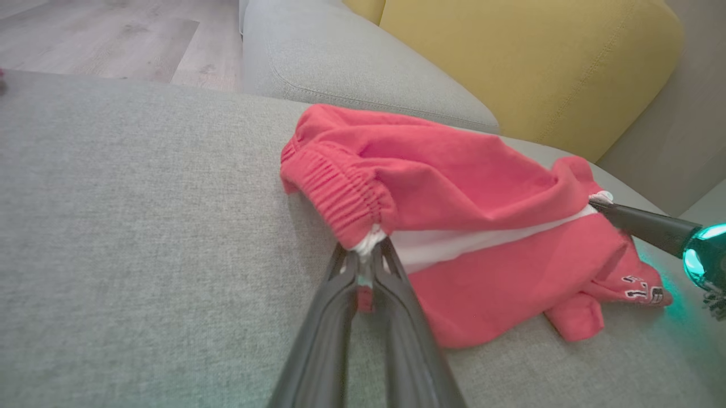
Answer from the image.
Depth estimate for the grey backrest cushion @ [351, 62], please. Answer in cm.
54.2 cm
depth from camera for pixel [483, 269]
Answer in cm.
13.9 cm
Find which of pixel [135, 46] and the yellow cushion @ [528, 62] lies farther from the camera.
pixel [135, 46]
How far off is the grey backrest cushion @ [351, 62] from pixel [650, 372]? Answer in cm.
59.0 cm
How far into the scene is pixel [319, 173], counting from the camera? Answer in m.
0.096 m
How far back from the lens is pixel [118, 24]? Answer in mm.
1306 mm
